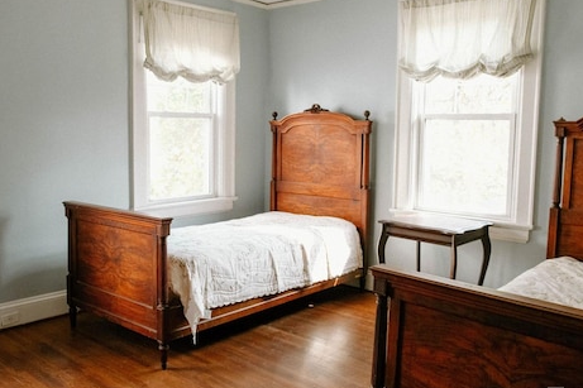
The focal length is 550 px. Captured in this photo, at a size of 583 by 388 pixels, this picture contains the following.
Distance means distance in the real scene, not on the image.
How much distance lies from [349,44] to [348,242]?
1693 millimetres

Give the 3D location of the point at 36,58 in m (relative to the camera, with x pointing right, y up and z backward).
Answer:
(-1.75, 0.93, -3.70)

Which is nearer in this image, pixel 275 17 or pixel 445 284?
pixel 445 284

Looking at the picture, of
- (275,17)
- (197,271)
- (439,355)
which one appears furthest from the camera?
(275,17)

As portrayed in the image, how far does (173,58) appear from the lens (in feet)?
14.5

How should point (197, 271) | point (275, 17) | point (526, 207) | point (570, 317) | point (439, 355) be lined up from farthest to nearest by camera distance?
point (275, 17)
point (526, 207)
point (197, 271)
point (439, 355)
point (570, 317)

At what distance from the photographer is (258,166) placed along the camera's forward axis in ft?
17.7

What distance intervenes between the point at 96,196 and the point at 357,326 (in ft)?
7.05

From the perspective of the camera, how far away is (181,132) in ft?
15.5

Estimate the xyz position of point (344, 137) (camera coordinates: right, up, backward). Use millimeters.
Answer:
(453, 488, -4734)

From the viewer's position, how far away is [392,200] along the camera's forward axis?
4.54 m

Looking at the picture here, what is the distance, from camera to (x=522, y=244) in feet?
12.9

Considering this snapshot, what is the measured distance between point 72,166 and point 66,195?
22 centimetres

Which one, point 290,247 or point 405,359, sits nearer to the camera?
point 405,359

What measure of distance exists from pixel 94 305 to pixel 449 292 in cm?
250

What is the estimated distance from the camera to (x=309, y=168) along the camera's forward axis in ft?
16.3

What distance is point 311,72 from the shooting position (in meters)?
5.04

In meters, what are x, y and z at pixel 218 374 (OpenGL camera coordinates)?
(-0.41, -1.01, -3.08)

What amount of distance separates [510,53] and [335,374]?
2451 millimetres

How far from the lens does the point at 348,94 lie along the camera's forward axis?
4785 millimetres

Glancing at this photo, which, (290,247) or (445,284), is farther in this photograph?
(290,247)

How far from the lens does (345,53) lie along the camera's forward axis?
4779 millimetres

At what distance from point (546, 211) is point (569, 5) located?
1368 mm
